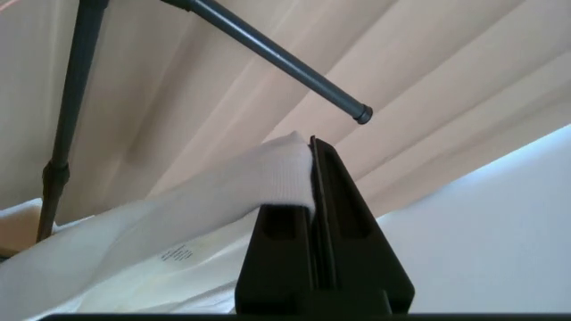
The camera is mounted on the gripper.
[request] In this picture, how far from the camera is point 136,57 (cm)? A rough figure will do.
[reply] 60 cm
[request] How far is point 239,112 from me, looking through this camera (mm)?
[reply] 733 mm
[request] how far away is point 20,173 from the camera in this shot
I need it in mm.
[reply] 914 mm
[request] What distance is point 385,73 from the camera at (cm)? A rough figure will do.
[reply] 63 cm
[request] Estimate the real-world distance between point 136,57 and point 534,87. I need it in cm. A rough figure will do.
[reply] 89 cm
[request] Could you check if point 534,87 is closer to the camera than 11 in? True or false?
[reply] false
